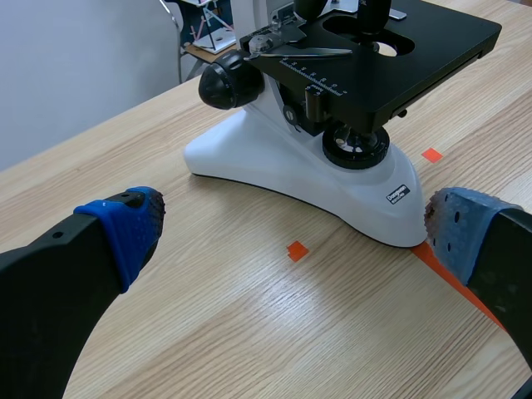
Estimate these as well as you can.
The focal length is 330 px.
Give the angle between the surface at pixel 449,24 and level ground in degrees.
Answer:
3
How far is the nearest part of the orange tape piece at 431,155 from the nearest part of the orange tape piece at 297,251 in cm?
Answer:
20
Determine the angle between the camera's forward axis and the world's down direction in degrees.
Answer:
39
